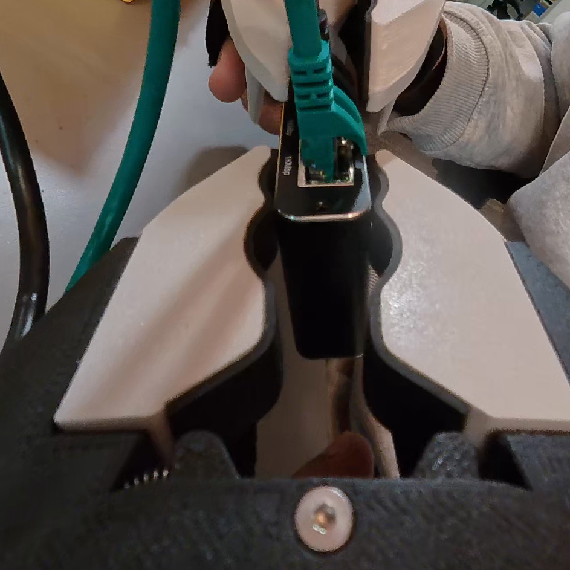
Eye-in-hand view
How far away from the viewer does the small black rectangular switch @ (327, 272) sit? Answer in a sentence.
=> In camera coordinates, the small black rectangular switch @ (327, 272) has a depth of 11.1 cm.
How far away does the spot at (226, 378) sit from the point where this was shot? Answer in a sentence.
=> The spot at (226, 378) sits 7.3 cm from the camera.
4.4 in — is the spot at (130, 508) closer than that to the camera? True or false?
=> true
